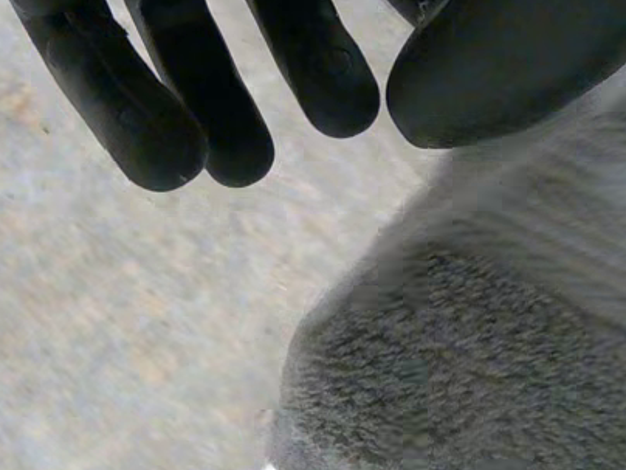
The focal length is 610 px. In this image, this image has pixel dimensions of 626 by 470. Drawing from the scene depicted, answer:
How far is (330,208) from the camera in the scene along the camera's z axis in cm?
61.1

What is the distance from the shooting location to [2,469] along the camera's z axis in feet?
1.808

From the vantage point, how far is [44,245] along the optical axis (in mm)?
551

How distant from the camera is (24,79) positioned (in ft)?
1.778

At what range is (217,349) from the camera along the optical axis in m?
0.590

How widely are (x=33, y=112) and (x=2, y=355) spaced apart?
21.7 centimetres

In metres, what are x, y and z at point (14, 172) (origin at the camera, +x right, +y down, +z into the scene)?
(-0.265, -0.056, 0.543)

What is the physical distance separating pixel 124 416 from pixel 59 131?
26.7 cm

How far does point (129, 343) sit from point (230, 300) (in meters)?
0.099

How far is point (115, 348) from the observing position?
1.864 ft

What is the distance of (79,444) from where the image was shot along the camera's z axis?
0.565 m

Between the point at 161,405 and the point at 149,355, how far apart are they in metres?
0.048

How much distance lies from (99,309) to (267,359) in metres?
0.163

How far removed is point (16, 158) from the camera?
1.782 feet

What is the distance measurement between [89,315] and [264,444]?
8.13 inches

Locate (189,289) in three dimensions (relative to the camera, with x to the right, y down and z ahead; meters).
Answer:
(-0.115, 0.050, 0.582)

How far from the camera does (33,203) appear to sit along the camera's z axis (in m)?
0.548

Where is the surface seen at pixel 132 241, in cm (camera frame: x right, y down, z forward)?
(-16.6, 0.5, 56.8)
